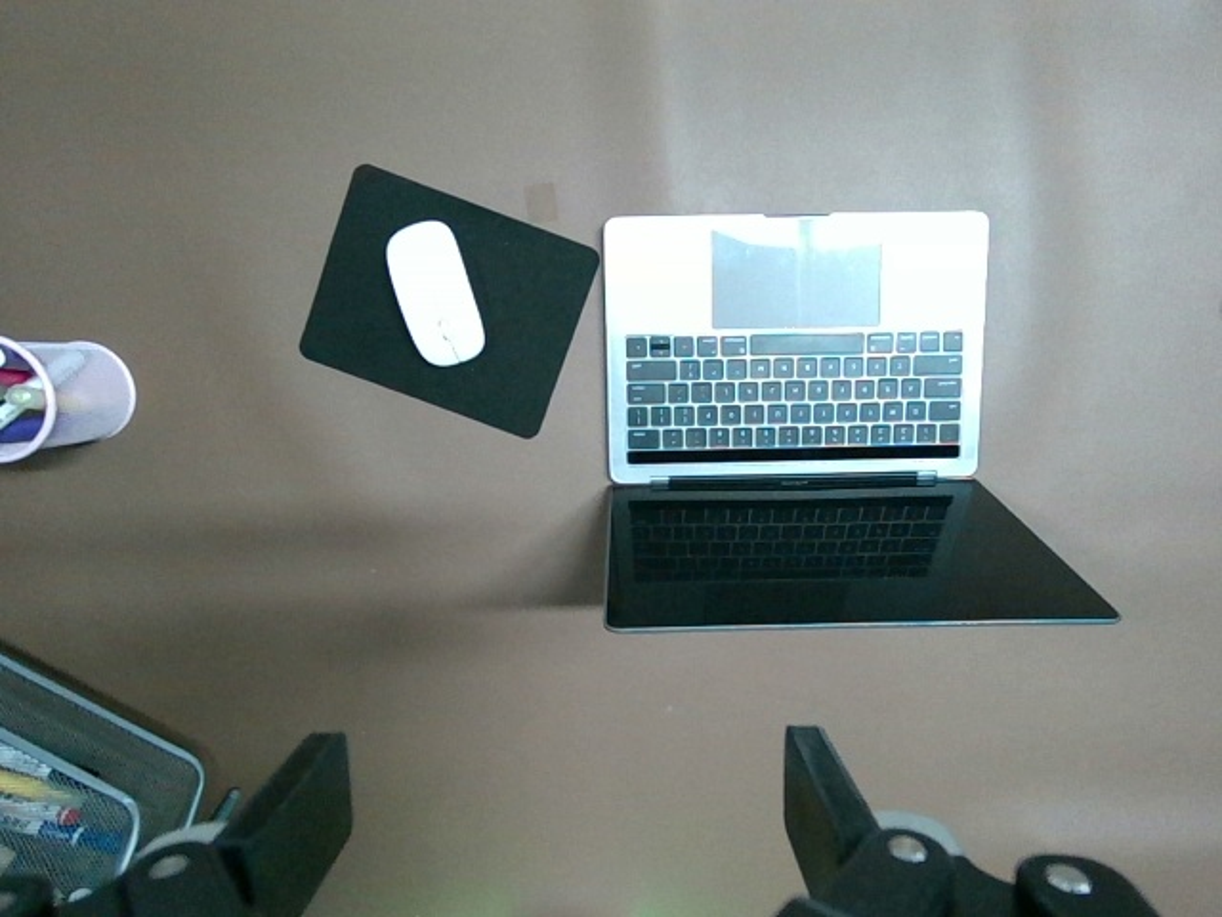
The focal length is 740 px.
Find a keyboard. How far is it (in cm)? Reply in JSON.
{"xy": [757, 396], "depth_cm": 60.1}
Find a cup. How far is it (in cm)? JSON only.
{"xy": [69, 392], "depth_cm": 56.7}
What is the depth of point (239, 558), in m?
0.631
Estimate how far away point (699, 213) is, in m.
0.588
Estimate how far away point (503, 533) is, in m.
0.625
